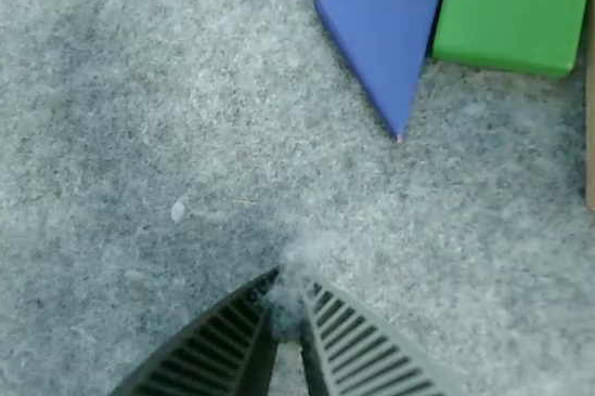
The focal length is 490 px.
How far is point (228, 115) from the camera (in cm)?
14.8
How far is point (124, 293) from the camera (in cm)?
14.8
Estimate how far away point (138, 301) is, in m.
0.147
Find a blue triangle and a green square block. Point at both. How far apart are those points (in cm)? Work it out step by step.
Blue triangle: pixel (391, 26), depth: about 13.4 cm
Green square block: pixel (516, 4), depth: about 12.8 cm
Offset across the image: about 3.1 cm
Depth offset = 13.4 - 12.8 = 0.6 cm
Distance = sqrt(offset across the image^2 + depth offset^2) = sqrt(3.1^2 + 0.6^2) = 3.2 cm
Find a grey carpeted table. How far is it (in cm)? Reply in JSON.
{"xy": [121, 107], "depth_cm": 15.5}
